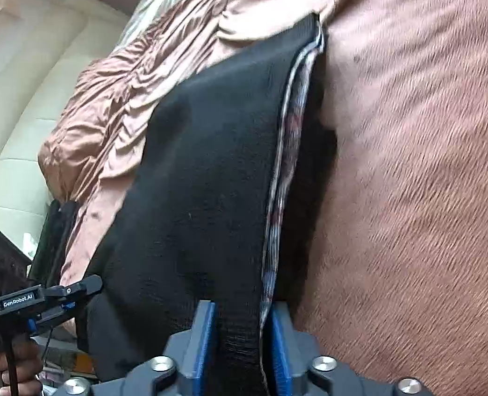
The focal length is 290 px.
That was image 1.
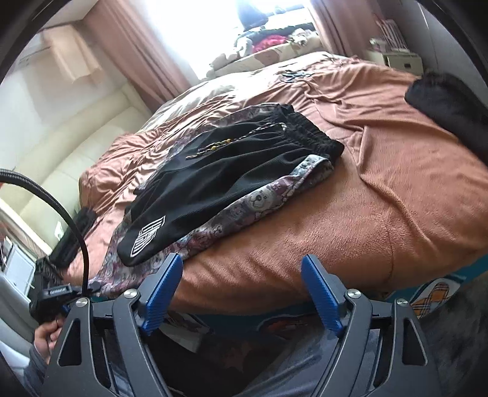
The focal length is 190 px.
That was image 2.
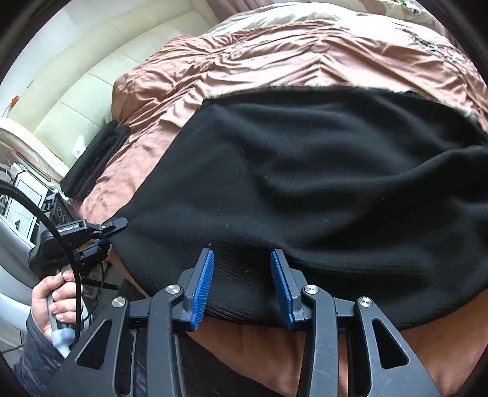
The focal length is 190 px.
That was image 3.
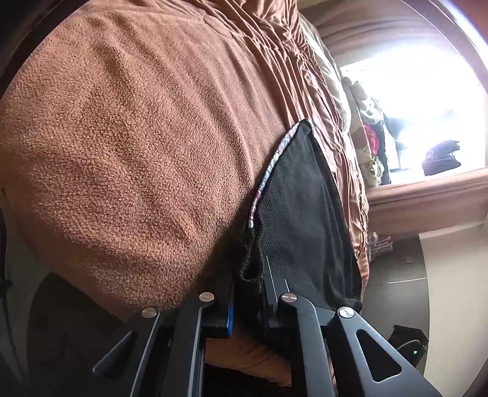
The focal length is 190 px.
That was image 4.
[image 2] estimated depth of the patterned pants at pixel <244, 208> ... 21.4 cm
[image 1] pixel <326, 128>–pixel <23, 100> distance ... 146.9 cm
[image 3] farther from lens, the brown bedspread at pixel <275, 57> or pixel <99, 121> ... pixel <99, 121>
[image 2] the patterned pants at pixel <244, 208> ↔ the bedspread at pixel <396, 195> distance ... 16.4 cm
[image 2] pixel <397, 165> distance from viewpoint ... 18.0 cm
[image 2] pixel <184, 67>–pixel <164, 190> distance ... 168.1 cm
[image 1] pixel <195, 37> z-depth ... 44.8 cm
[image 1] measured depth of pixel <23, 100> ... 108.1 cm
